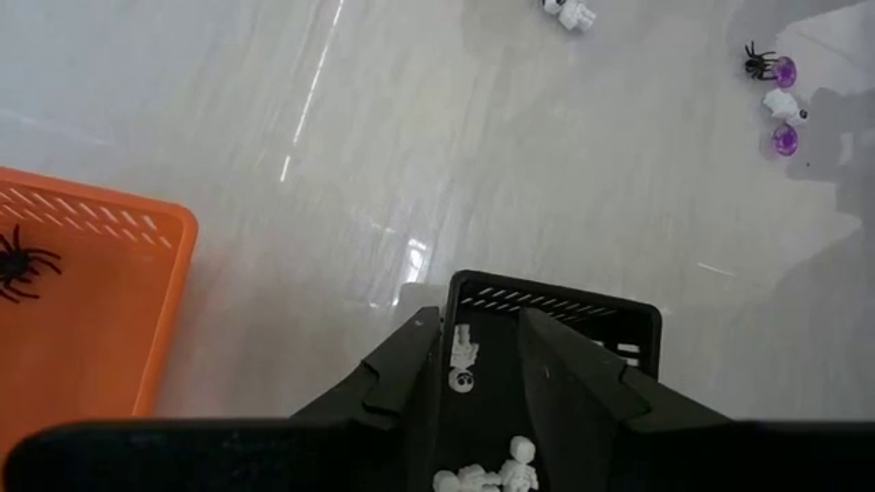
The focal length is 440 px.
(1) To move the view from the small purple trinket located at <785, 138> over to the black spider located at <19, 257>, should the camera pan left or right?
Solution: left
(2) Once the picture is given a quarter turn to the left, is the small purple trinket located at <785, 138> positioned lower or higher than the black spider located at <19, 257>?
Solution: higher
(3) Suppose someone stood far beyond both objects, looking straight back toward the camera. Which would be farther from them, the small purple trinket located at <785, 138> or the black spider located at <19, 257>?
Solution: the black spider
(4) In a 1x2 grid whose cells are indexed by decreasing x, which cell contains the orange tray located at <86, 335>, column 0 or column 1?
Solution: column 1
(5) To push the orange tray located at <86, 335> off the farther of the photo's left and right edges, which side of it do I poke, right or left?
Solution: left
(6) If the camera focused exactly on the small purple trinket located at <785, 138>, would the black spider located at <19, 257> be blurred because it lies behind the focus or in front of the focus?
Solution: in front of the focus
